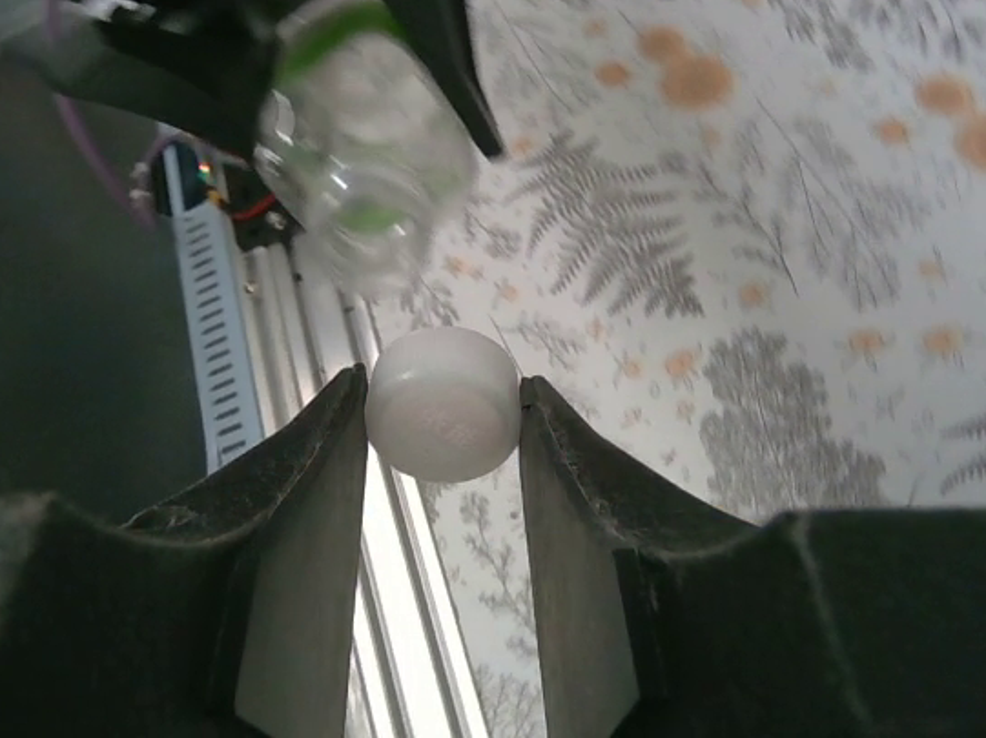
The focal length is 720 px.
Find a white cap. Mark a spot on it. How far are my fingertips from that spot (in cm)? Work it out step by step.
Where the fingertips would meet: pixel (445, 390), depth ≈ 14.9 cm
White cap: pixel (445, 403), depth ≈ 13.7 cm
Forward = object depth - fingertip depth = 13.7 - 14.9 = -1.2 cm
Right of the fingertips ≈ 0.0 cm
Down from the fingertips ≈ 0.1 cm
Total distance = sqrt(forward^2 + right^2 + down^2) = sqrt((-1.2)^2 + 0.0^2 + 0.1^2) = 1.2 cm
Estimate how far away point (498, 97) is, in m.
0.51
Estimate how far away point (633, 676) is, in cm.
6.2
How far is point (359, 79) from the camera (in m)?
0.20
